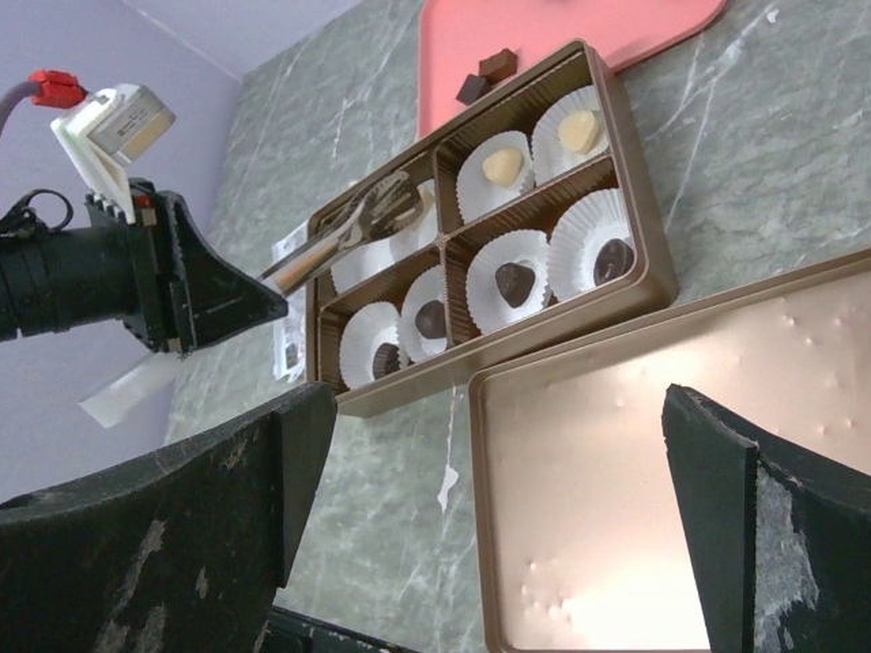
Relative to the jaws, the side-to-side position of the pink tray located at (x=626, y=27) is 3.5 inches to the right.
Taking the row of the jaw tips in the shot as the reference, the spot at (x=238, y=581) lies below it.
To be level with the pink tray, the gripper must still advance 15.9 inches.
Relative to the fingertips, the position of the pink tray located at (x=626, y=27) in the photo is higher.
